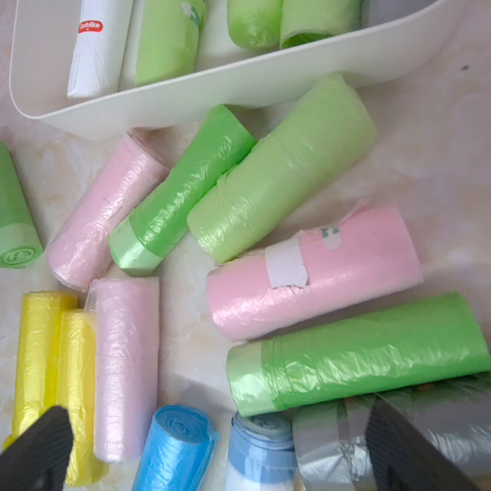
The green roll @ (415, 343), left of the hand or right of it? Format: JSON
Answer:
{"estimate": "right"}
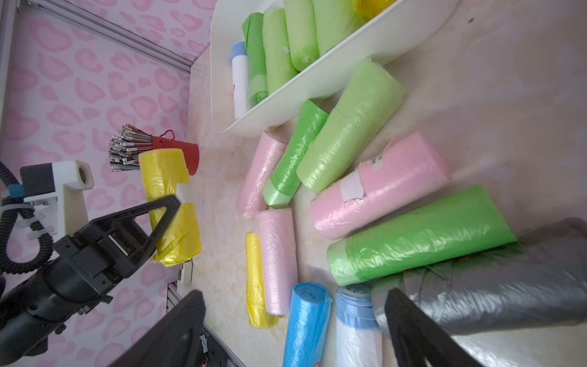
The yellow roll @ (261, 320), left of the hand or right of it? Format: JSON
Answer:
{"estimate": "left"}
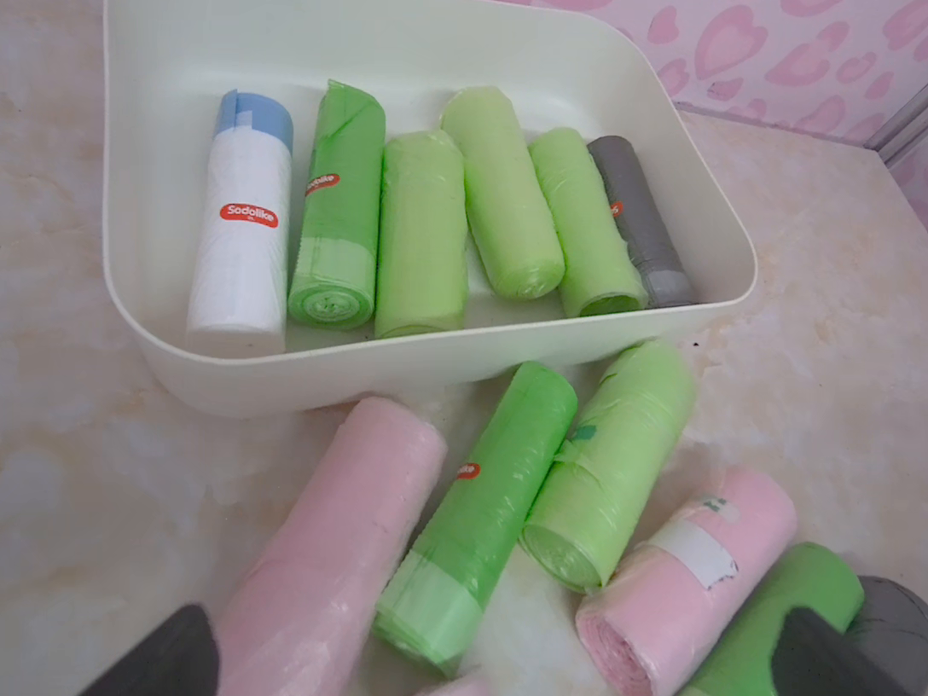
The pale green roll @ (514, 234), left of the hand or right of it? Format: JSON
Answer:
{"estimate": "right"}
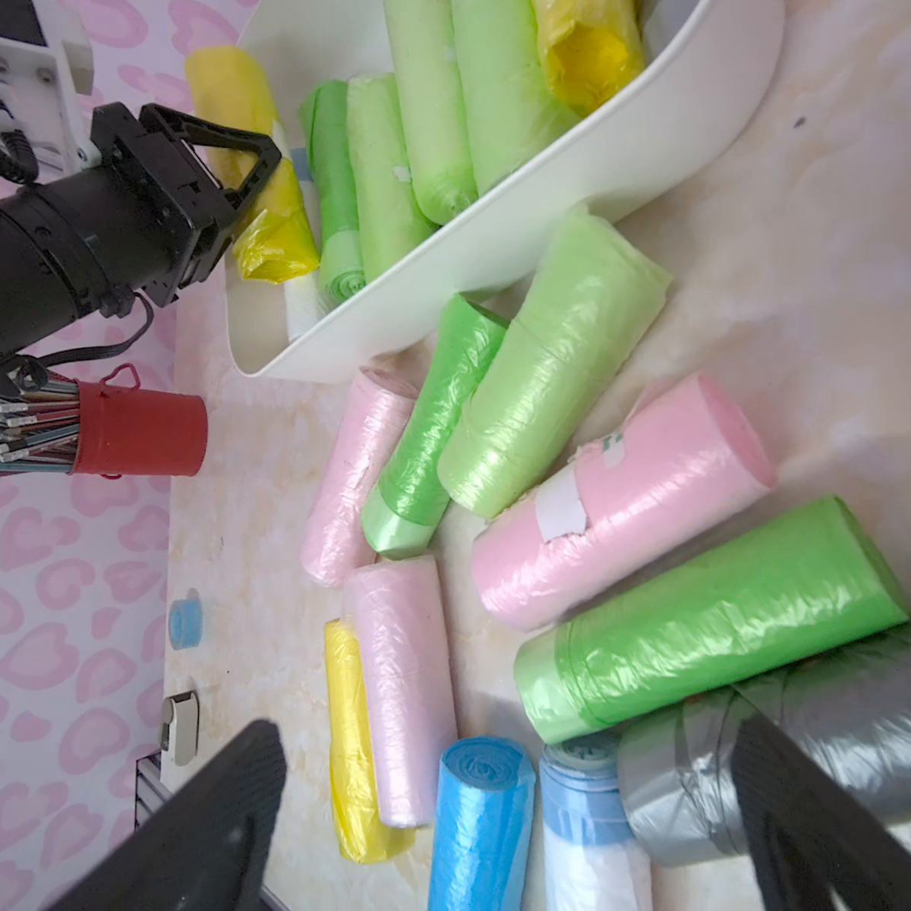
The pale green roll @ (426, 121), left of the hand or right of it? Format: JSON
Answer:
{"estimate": "left"}
